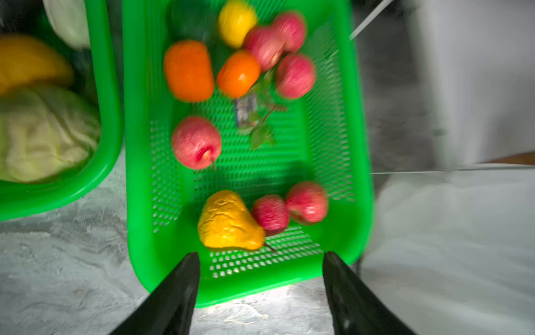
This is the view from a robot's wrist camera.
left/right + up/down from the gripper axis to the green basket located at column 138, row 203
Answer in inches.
The sideways and vertical offset from the gripper's axis to the green basket located at column 138, row 203 is 4.3 in to the left and 0.8 in down.
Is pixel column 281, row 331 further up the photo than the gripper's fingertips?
No.
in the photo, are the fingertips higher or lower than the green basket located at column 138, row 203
The fingertips are lower in the photo.
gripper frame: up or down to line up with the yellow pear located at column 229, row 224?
In the gripper's own frame, pointing straight at the yellow pear located at column 229, row 224 requires the gripper to move down.
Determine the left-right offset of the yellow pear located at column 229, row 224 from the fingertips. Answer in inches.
About 1.4 in to the left.
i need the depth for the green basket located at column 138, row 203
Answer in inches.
6.5 in or so.
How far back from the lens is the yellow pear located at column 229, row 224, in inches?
The camera is 8.4 in from the yellow pear located at column 229, row 224.
